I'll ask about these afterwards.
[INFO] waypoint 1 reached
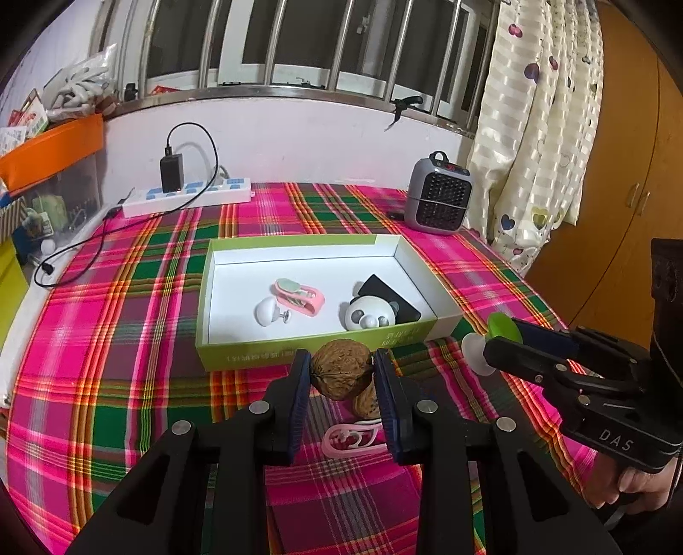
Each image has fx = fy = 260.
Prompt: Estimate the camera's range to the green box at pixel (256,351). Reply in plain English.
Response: That's 18.4 centimetres.

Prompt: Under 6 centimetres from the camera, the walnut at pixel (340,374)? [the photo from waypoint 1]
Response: No

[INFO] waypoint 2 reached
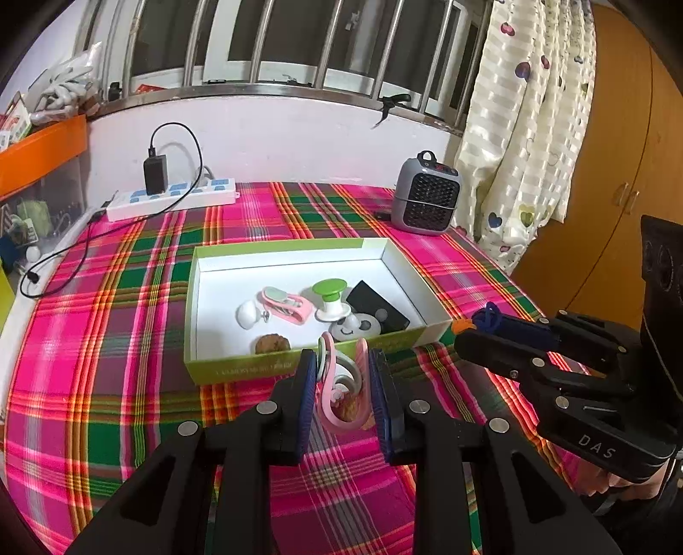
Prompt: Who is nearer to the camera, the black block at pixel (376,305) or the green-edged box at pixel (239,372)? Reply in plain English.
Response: The green-edged box, I think.

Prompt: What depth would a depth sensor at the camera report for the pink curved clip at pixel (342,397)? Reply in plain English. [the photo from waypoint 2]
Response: Roughly 11.7 centimetres.

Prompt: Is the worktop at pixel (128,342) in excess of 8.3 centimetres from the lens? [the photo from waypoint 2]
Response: Yes

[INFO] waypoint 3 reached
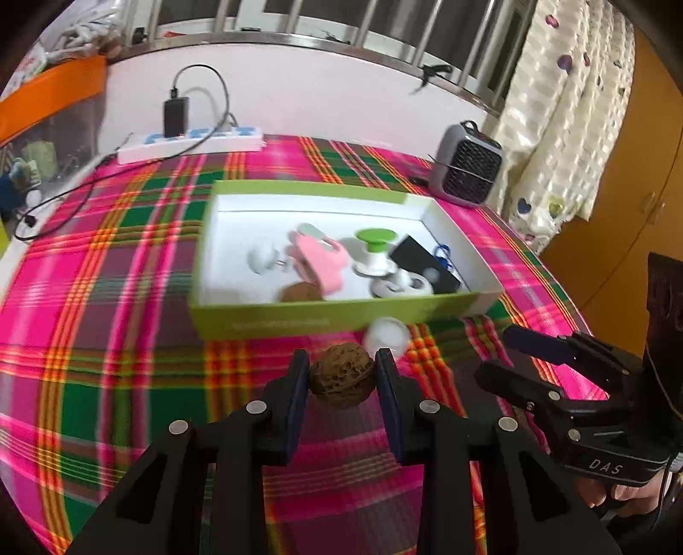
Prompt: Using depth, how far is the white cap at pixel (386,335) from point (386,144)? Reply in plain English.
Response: Roughly 53.2 centimetres in a straight line.

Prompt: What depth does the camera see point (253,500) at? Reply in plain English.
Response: 4.4 centimetres, roughly.

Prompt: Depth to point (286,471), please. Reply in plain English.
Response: Point (286,471) sits about 10.9 centimetres away.

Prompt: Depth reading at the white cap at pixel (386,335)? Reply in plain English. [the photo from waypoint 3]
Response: Its depth is about 16.2 centimetres.

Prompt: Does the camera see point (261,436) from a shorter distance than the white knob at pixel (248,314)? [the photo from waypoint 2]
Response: Yes

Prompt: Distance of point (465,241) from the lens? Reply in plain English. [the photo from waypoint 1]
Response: Depth: 46.7 centimetres.

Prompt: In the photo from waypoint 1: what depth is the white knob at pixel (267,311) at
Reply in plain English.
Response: 22.5 centimetres, roughly.

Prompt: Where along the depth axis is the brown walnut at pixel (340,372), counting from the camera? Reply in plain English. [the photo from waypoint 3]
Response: I'd say 10.6 centimetres.

